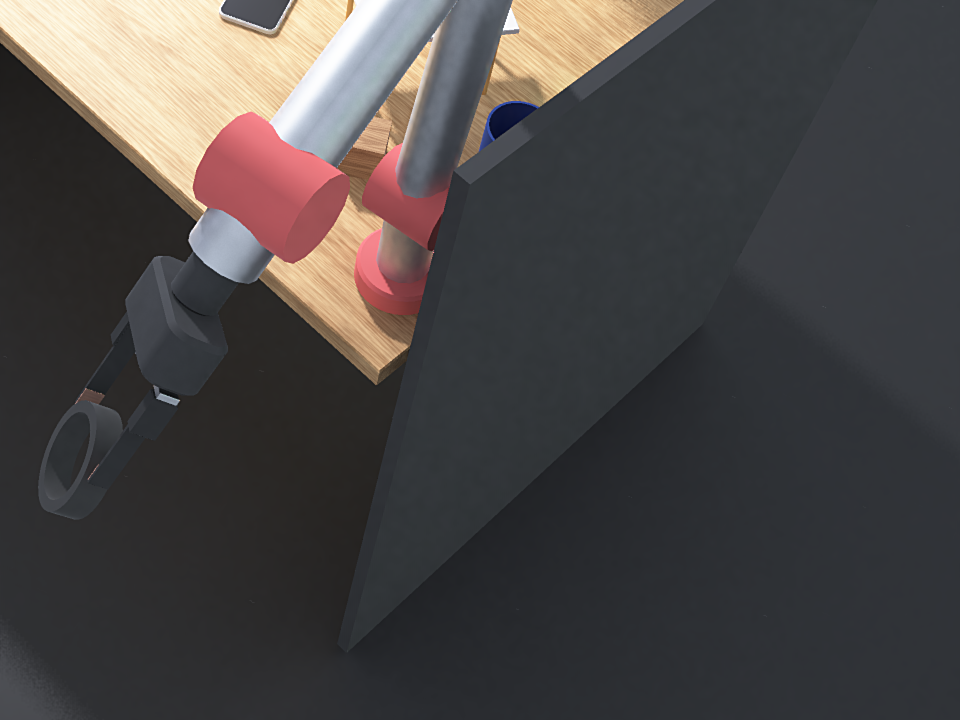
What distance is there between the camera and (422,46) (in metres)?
1.184

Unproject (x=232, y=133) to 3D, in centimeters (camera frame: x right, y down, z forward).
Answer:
(-18.3, -16.7, 110.4)

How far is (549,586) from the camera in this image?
235.3 centimetres

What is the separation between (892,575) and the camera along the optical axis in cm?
247.0

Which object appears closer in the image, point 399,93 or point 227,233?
point 227,233

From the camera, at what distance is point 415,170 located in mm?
1525

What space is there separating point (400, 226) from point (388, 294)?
112 mm

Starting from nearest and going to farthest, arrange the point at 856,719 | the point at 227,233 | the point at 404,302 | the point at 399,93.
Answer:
the point at 227,233 < the point at 404,302 < the point at 399,93 < the point at 856,719

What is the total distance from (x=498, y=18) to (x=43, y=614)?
1.252m

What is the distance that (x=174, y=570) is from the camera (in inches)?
89.01

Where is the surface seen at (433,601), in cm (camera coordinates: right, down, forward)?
(-7.2, 37.3, 230.6)

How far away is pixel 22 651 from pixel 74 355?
1.660ft

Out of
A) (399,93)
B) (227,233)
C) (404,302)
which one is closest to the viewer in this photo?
(227,233)

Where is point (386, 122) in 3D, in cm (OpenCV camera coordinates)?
(-11.1, -28.2, 177.0)

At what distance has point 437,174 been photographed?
1524mm

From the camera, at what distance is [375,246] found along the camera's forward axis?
5.558 feet

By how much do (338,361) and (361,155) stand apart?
0.798 m

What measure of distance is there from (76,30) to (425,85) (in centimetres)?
59.9

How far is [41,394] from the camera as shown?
237.8cm

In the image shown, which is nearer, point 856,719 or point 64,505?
point 64,505

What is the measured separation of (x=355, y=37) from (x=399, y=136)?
2.239ft

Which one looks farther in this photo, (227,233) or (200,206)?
(200,206)

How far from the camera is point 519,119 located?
1790 millimetres
